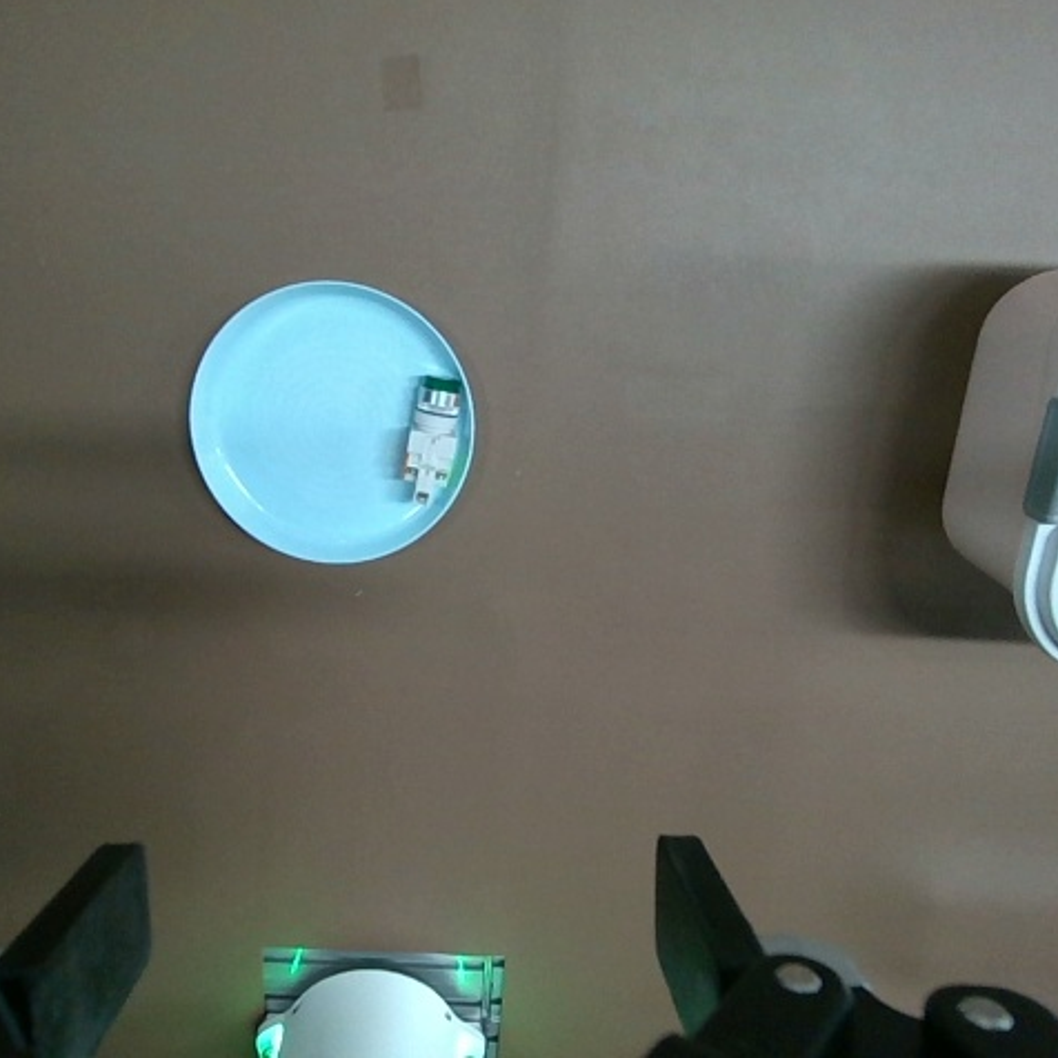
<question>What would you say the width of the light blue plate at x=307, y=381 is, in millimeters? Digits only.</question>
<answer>186</answer>
